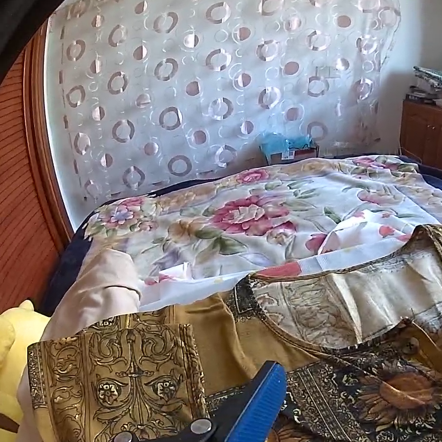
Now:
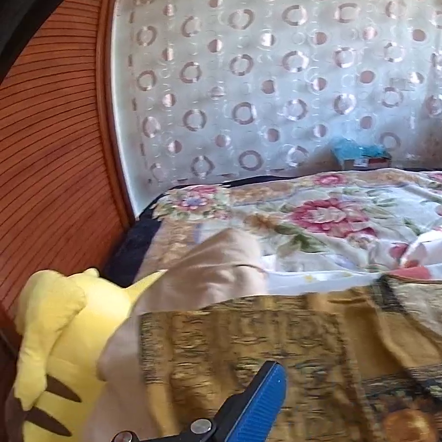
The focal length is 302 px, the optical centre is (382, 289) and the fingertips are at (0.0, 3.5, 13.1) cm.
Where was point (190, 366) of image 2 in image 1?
[65, 390]
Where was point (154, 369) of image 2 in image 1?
[39, 395]
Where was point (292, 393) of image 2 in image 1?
[146, 410]
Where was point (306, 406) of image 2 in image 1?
[159, 423]
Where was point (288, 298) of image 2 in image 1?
[147, 315]
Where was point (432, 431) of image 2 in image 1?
out of view
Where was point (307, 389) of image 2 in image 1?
[159, 405]
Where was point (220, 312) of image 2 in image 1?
[86, 336]
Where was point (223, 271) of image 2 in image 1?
[95, 294]
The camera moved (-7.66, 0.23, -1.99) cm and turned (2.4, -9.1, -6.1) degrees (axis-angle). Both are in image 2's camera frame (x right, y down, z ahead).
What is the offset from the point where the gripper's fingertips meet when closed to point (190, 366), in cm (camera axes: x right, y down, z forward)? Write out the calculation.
In image 1: (65, 390)
Lens distortion: too large to triangulate
Depth ≈ 15.1 cm
Right of the camera ≈ -11.6 cm
Down from the camera ≈ 4.7 cm
From the fingertips = (right, down, depth) - fingertips = (-11.6, 4.7, 15.1) - (0.0, 3.5, 13.1) = (-11.6, 1.2, 2.0) cm
Between the fingers? no
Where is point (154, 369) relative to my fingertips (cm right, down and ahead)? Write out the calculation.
In image 1: (39, 395)
Lens distortion: too large to triangulate
Depth ≈ 13.6 cm
Right of the camera ≈ -13.6 cm
Down from the camera ≈ 4.8 cm
From the fingertips = (right, down, depth) - fingertips = (-13.6, 4.8, 13.6) - (0.0, 3.5, 13.1) = (-13.6, 1.3, 0.5) cm
Between the fingers? no
